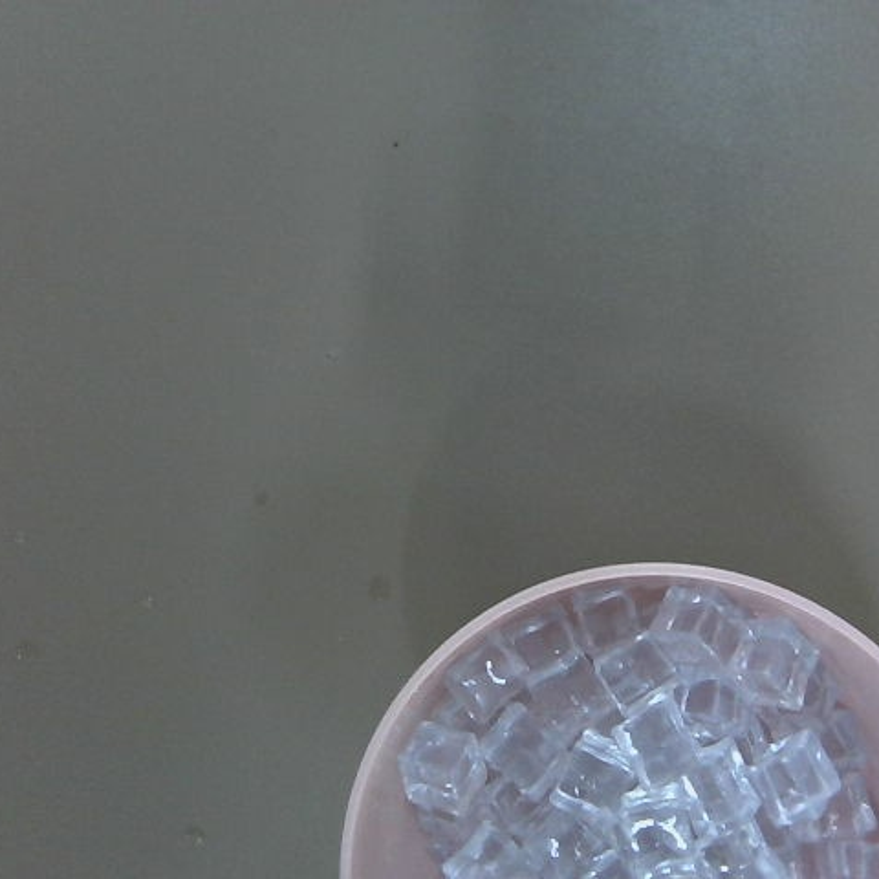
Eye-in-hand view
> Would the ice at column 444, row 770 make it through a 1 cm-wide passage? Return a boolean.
false
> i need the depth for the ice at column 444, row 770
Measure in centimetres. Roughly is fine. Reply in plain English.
Roughly 30 cm.
